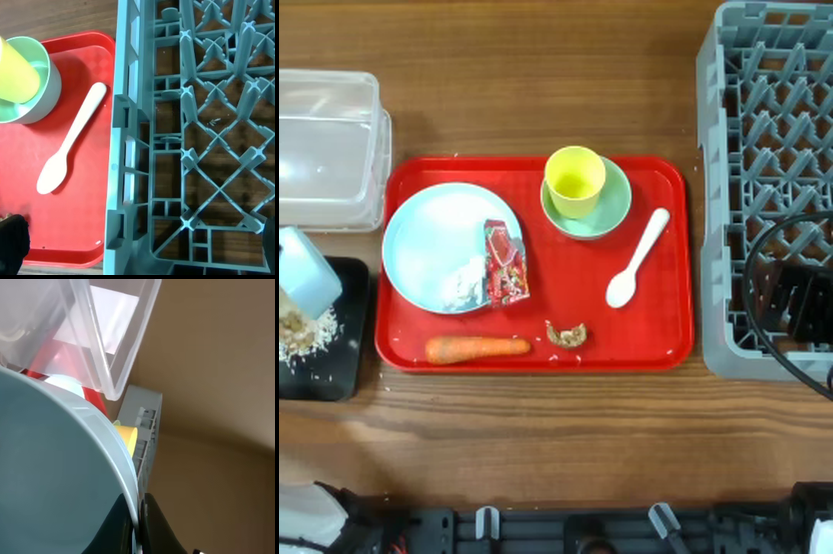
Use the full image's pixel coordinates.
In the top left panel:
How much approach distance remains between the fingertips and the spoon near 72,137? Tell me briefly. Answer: The axial distance from the jaws to the spoon near 72,137 is 8.4 in.
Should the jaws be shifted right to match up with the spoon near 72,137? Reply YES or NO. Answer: NO
